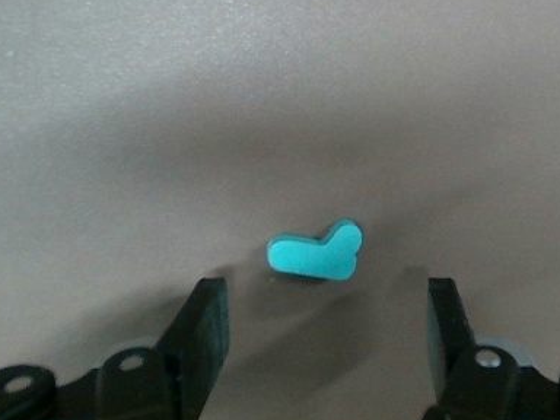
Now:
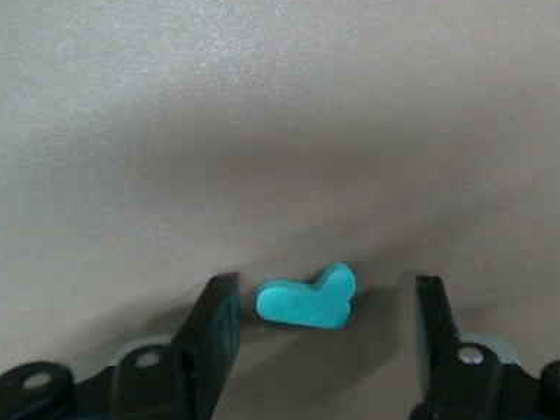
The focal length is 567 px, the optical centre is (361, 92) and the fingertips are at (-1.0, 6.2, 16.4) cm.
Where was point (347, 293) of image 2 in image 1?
[354, 247]
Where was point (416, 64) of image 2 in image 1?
[420, 33]
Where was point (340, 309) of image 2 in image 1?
[347, 262]
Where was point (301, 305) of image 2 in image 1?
[310, 257]
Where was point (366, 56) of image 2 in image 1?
[373, 24]
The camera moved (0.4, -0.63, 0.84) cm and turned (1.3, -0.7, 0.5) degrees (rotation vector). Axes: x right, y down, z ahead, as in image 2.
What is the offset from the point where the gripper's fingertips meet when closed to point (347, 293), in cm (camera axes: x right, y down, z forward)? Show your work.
In image 1: (354, 247)
Lens distortion: small
With the camera's turn undone = (354, 247) rotated by (-1.3, 0.7, -0.5) degrees = (362, 261)
Parallax in y = 261 − 293 = -32 px
Pixels from centre = 261 − 92 = 169 px
Depth = (focal length × move down − pixels from centre × move ahead) ÷ parallax = (567 × (-0.63) − 169 × 0.84) ÷ (-32) = (-357.21 − 141.96) ÷ (-32) = -499.17 ÷ (-32) = 15.6 cm
Right of the camera = (x − centre x) × depth ÷ focal length = (347 − 361) × 15.6 ÷ 567 = -0.4 cm
Down from the camera = (y − centre y) × depth ÷ focal length = (293 − 92) × 15.6 ÷ 567 = 5.5 cm
Offset = (right, down, depth) − fingertips = (-0.4, 5.5, 15.6) − (-1.0, 6.2, 16.4) = (0.6, -0.7, -0.8) cm
Between the fingers? yes
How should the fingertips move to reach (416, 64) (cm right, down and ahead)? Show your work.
In image 1: (420, 33)
Lens distortion: small
With the camera's turn undone = (420, 33) rotated by (-1.3, 0.7, -0.5) degrees = (426, 45)
Parallax in y = 45 − 64 = -19 px
Pixels from centre = 45 − 92 = -47 px
Depth = (focal length × move down − pixels from centre × move ahead) ÷ parallax = (567 × (-0.63) − (-47) × 0.84) ÷ (-19) = (-357.21 − (-39.48)) ÷ (-19) = -317.73 ÷ (-19) = 16.7 cm
Right of the camera = (x − centre x) × depth ÷ focal length = (416 − 361) × 16.7 ÷ 567 = 1.6 cm
Down from the camera = (y − centre y) × depth ÷ focal length = (64 − 92) × 16.7 ÷ 567 = -0.8 cm
Offset = (right, down, depth) − fingertips = (1.6, -0.8, 16.7) − (-1.0, 6.2, 16.4) = (2.6, -7.0, 0.3) cm
Between the fingers? no
